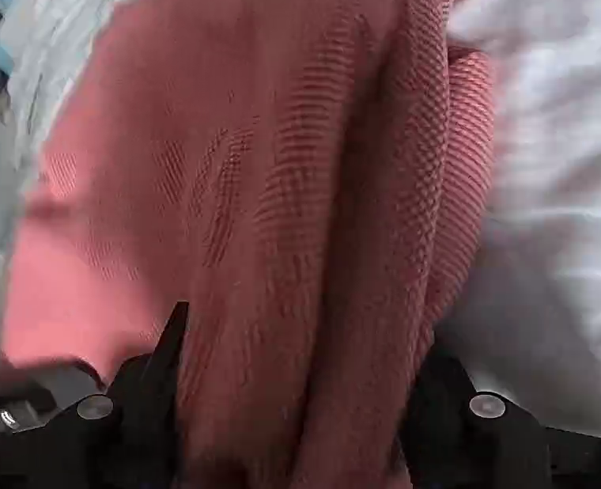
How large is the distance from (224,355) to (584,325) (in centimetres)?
6.9

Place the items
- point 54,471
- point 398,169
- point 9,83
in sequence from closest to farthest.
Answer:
1. point 54,471
2. point 398,169
3. point 9,83

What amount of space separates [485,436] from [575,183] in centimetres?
5.4

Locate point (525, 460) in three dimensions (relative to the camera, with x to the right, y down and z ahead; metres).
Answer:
(0.034, 0.034, 0.064)

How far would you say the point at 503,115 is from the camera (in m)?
0.103

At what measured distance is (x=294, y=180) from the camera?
8.3 centimetres

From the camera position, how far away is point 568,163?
0.091 m

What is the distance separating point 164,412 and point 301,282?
3.4 centimetres

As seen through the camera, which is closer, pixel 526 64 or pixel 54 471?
pixel 54 471

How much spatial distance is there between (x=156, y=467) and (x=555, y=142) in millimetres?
100

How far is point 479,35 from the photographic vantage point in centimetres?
11.1

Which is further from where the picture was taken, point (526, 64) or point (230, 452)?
point (526, 64)

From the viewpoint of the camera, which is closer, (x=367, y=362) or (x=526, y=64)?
(x=367, y=362)

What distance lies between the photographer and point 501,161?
0.102 metres

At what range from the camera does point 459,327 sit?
0.333ft

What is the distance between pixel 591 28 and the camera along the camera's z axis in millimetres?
90

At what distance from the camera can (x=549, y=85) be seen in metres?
0.096

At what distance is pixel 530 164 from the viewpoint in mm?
97

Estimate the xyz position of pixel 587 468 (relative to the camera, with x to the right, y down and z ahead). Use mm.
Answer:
(48, 39, 65)

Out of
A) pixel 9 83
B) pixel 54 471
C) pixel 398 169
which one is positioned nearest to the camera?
pixel 54 471

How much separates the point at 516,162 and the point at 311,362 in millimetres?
61

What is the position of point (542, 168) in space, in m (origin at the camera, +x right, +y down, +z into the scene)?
(0.052, -0.015, 0.095)
